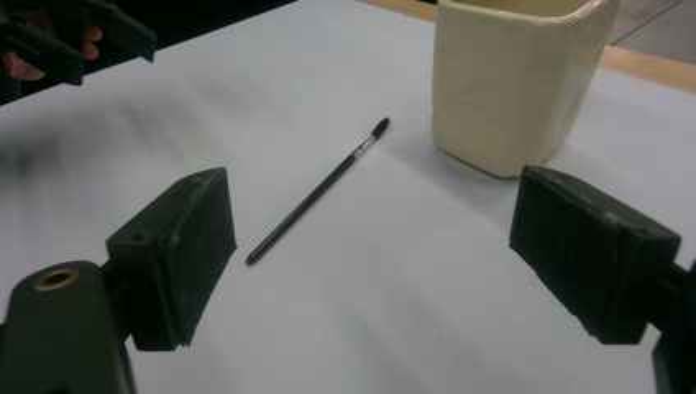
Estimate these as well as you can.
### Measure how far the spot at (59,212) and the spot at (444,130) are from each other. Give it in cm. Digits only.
30.6

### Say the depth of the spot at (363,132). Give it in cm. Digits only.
30.8

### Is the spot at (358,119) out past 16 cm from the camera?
Yes

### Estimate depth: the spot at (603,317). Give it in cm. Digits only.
7.3

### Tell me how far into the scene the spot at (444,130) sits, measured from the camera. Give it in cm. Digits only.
25.6

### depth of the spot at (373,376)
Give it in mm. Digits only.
166

